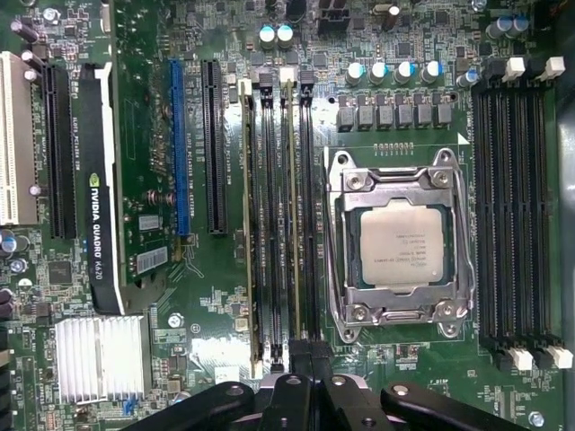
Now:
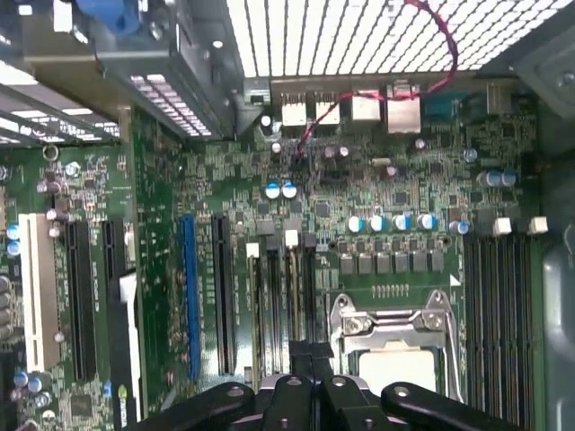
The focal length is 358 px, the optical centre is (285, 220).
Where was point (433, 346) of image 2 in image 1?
[440, 204]
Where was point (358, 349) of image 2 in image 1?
[359, 206]
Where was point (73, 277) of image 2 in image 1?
[51, 125]
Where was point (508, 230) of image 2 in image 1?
[522, 69]
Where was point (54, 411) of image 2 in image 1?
[31, 279]
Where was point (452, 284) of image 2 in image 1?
[460, 142]
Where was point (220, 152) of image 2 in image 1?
out of view
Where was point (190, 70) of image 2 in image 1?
out of view
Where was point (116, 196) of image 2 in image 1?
[99, 45]
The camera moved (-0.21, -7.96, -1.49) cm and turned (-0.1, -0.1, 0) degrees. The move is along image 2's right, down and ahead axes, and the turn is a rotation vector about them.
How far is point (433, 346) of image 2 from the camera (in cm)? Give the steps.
Match in image 1: (440, 204)
Lens distortion: small
With the camera's turn undone = (440, 204) rotated by (0.1, 0.1, 0) degrees = (441, 203)
Shift in y = 203 - 346 = -143 px
Pixels from centre = 203 - 220 = -17 px
Depth = (focal length * move down - pixels from centre * move ahead) / shift = (358 * (-7.96) - (-17) * (-1.49)) / (-143) = (-2849.68 - 25.33) / (-143) = -2875.01 / (-143) = 20.1 cm
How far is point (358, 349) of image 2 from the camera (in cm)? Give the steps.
Match in image 1: (359, 206)
Lens distortion: small
With the camera's turn undone = (359, 206) rotated by (0.1, 0.1, 0) degrees = (360, 205)
Shift in y = 205 - 349 = -144 px
Pixels from centre = 205 - 220 = -15 px
Depth = (focal length * move down - pixels from centre * move ahead) / shift = (358 * (-7.96) - (-15) * (-1.49)) / (-144) = (-2849.68 - 22.35) / (-144) = -2872.03 / (-144) = 19.9 cm
